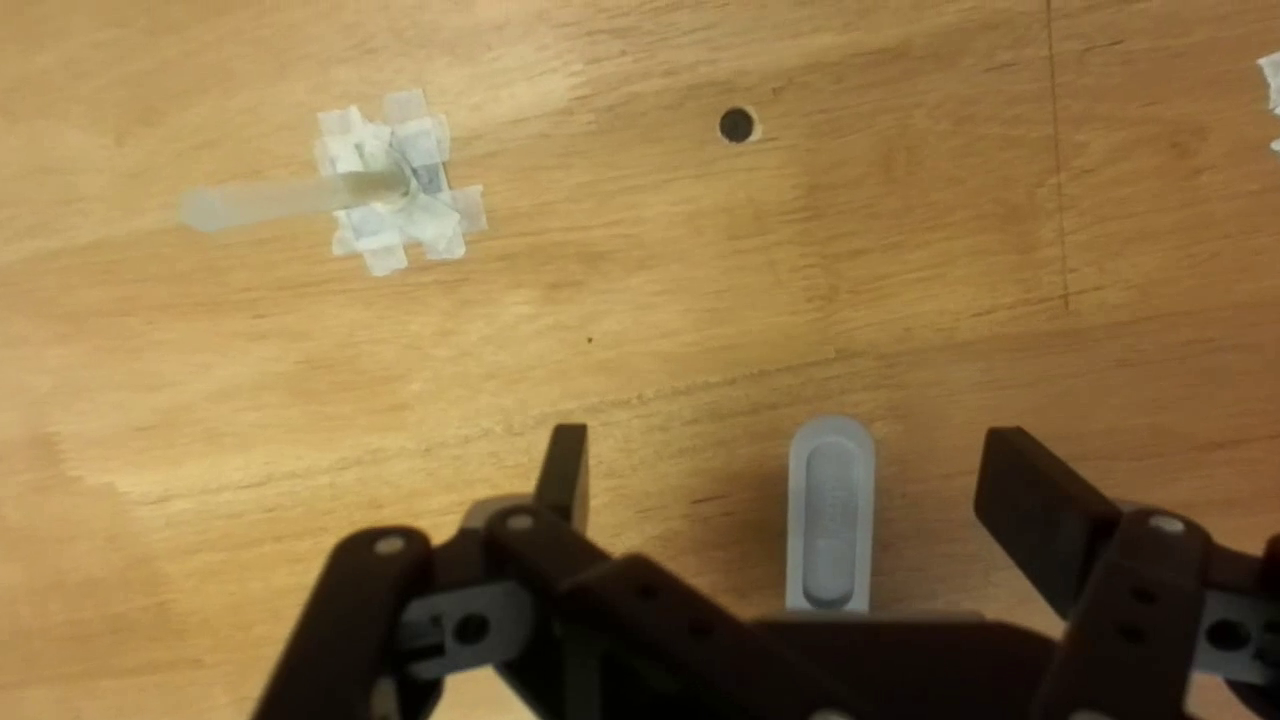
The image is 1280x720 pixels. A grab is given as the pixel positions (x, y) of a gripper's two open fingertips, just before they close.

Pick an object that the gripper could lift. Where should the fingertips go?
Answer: [[266, 126], [302, 272]]

